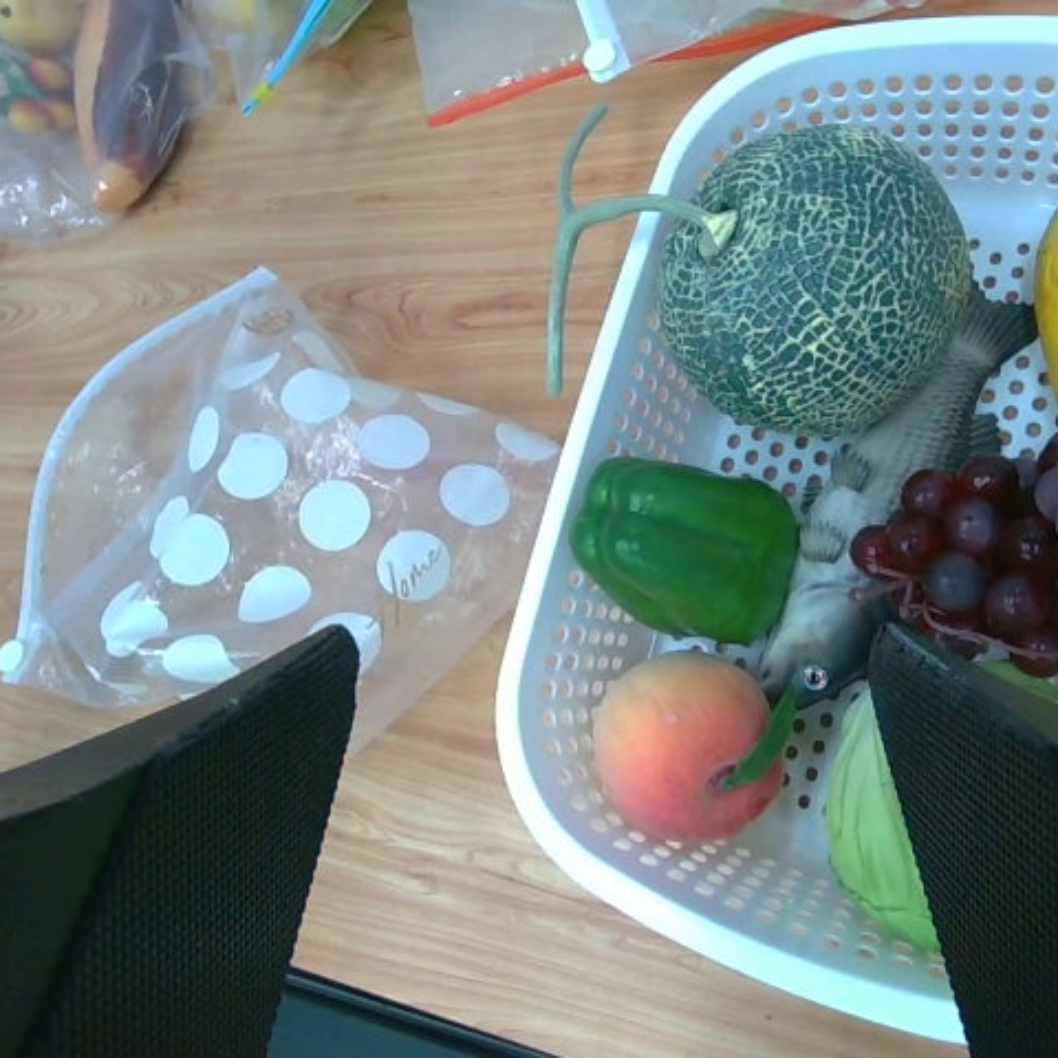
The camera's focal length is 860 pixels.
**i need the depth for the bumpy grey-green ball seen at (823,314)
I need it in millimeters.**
about 291 millimeters

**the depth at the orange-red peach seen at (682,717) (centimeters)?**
about 31 centimeters

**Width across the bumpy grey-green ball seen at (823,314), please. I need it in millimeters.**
about 111 millimeters

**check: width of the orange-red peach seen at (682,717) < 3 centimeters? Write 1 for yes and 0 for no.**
0

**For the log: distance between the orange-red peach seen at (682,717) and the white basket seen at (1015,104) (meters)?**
about 0.28 meters

